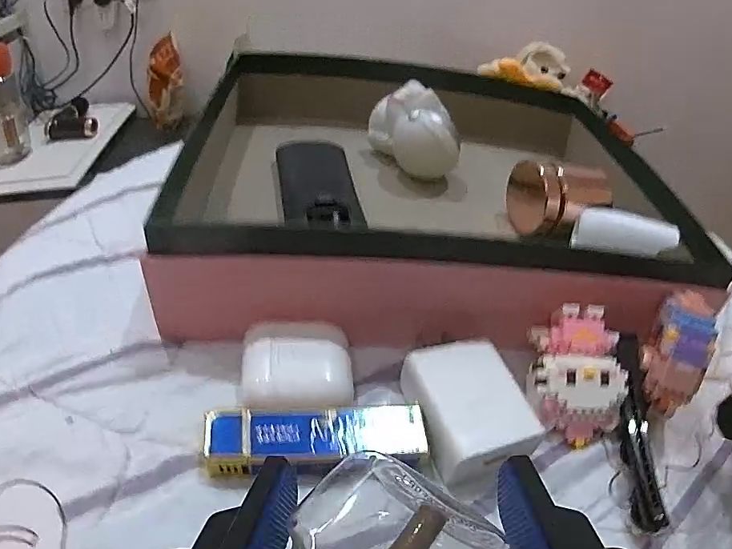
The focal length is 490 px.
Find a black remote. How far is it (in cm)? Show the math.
Location: (317, 183)
Opposite edges: (278, 187), (353, 182)
Size in pixels = √((353 − 278)² + (187 − 182)²) = 75 px
Physical size ≈ 4.4 cm
Distance from the camera = focal length × physical size / size in pixels = 490 × 4.4 / 75 = 28.7 cm
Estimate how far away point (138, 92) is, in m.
0.972
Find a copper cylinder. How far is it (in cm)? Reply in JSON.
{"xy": [553, 195], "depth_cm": 26.1}
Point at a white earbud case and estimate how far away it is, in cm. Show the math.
Location: (297, 363)
Opposite edges: (241, 367), (351, 367)
Size in pixels = 351 − 241 = 110 px
Physical size ≈ 4.2 cm
Distance from the camera = focal length × physical size / size in pixels = 490 × 4.2 / 110 = 18.7 cm
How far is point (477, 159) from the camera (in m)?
0.356
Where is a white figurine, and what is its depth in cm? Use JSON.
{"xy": [413, 131], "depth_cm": 28.8}
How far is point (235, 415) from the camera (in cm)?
16.7
